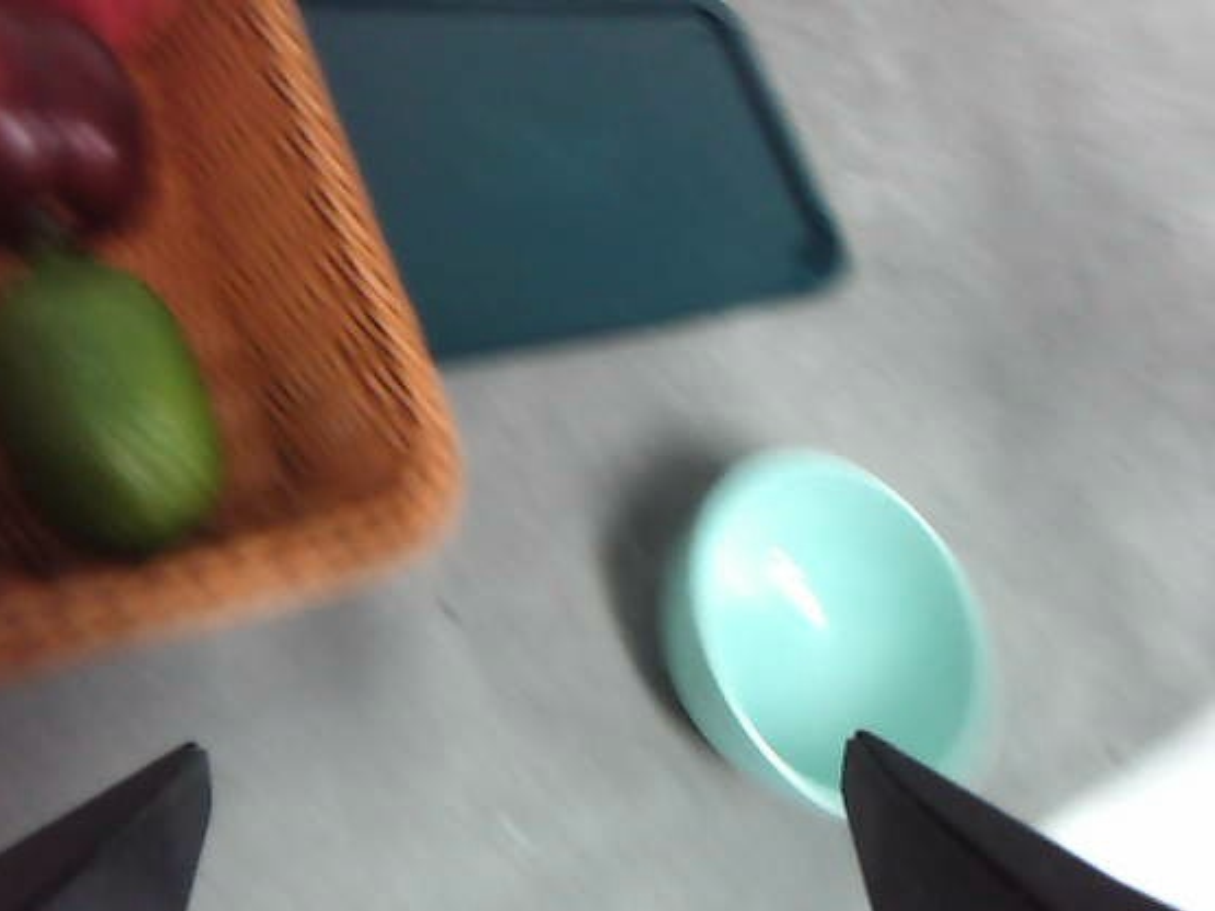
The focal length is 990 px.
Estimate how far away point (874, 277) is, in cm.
49.0
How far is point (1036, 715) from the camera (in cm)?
43.9
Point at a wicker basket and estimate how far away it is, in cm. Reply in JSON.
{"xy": [342, 329], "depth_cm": 29.9}
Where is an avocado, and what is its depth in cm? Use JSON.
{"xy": [106, 399], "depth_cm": 24.6}
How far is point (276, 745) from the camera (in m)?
0.301
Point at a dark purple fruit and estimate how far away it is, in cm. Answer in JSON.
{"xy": [22, 143], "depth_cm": 26.1}
